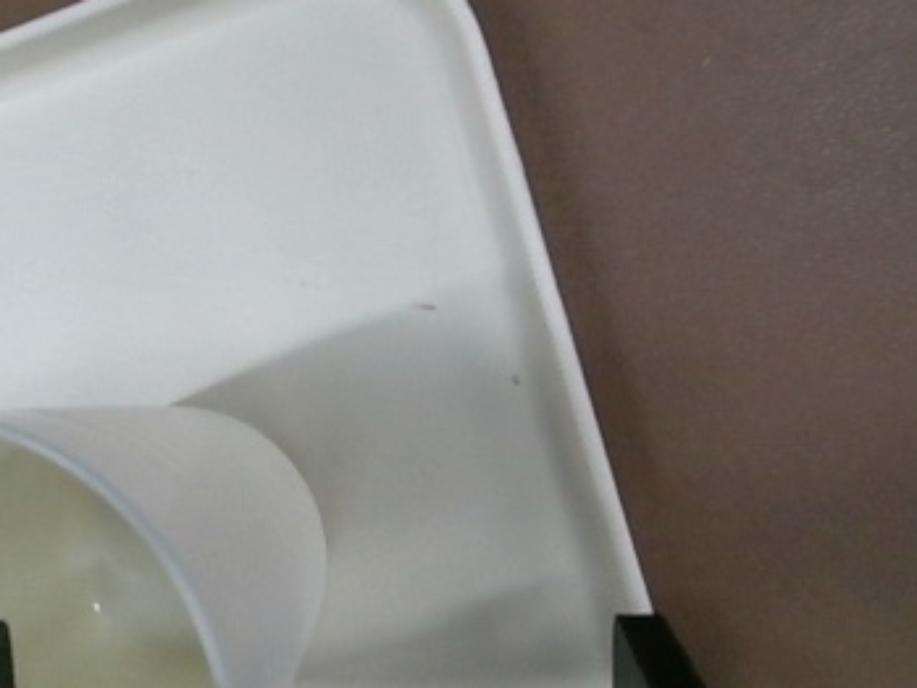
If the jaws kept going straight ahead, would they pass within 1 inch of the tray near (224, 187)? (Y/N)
N
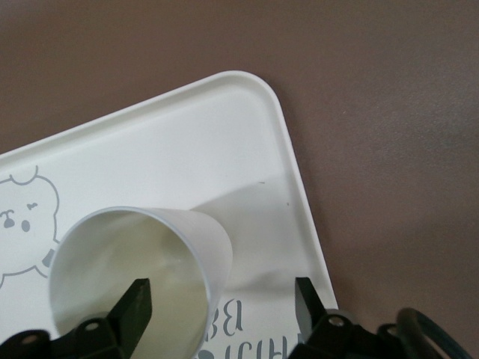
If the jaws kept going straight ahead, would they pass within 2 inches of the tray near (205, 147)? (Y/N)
N
